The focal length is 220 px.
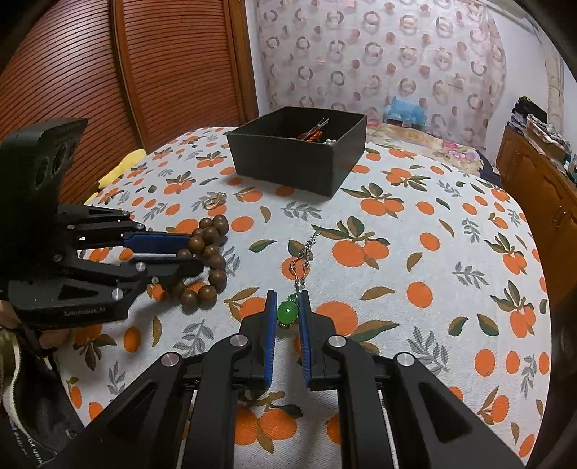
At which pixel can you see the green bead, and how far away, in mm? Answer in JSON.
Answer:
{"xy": [287, 312], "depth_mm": 122}

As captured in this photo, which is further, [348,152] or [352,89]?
[352,89]

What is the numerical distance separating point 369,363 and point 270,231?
0.470ft

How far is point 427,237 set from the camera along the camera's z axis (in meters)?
0.170

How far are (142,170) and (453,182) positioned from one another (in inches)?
19.98

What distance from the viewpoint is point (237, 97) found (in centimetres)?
115.4

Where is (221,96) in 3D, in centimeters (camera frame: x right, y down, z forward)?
(-38.1, -85.2, 104.1)

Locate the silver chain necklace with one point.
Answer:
(305,253)

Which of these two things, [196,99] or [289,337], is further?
[196,99]

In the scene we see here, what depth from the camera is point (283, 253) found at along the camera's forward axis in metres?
0.174

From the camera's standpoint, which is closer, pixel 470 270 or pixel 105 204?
pixel 470 270

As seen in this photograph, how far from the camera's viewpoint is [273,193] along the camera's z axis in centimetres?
23.0

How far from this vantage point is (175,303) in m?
0.150

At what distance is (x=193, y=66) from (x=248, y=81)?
122.0 cm

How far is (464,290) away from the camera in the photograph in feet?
0.426

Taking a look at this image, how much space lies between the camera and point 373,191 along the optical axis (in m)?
0.220

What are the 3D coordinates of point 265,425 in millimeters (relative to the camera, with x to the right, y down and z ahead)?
(-12, 100, 91)

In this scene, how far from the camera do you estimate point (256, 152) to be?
0.222 metres

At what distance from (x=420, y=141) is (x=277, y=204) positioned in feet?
3.993
